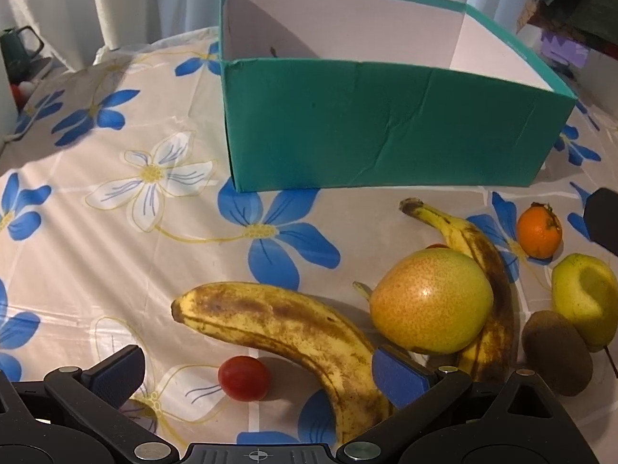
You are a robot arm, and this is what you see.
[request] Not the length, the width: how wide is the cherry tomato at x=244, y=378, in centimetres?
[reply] 2.9 cm.
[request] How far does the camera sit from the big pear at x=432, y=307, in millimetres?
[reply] 156 mm.
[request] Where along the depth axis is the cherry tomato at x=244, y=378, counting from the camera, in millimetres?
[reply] 178 mm.
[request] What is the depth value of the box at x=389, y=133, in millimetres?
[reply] 215 mm.
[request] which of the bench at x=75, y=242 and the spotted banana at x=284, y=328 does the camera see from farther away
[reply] The bench.
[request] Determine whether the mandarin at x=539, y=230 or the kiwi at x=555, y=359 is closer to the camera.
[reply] The kiwi.
